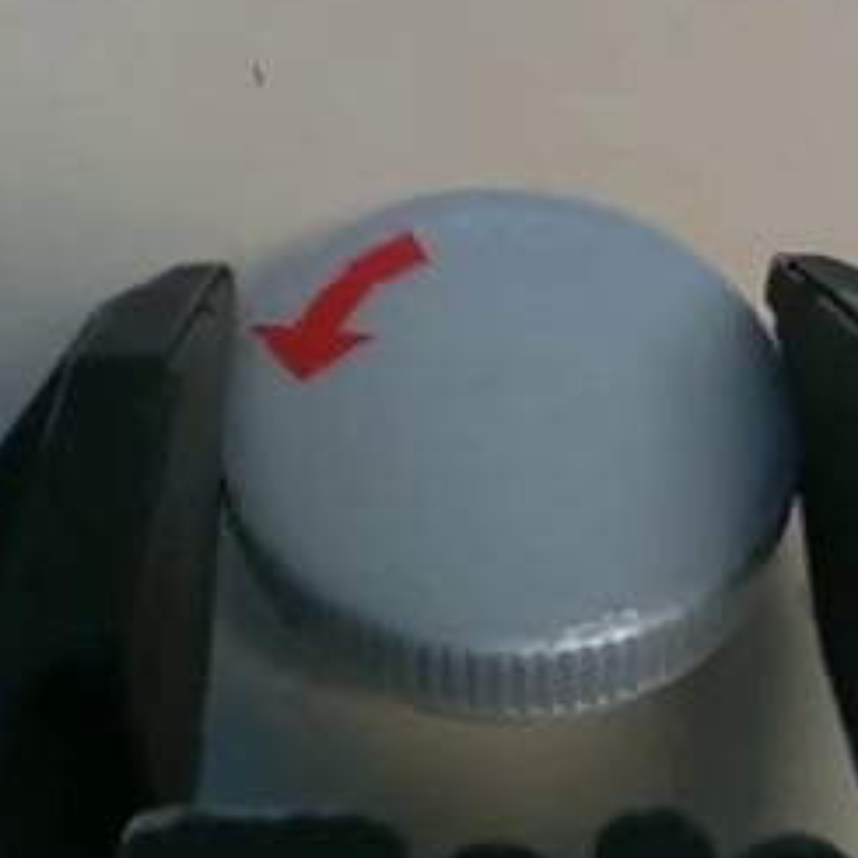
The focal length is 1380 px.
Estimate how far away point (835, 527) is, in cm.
10.5
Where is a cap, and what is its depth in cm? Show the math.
Position in the image: (509, 421)
Edge pixels: (511, 194), (511, 716)
Size in the image = 716 - 194 = 522 px
True size ~ 4.5 cm
Distance from the camera = focal length * true size / size in the image = 1380 * 4.5 / 522 = 11.9 cm
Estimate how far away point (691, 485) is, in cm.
10.9
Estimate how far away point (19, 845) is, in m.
0.071
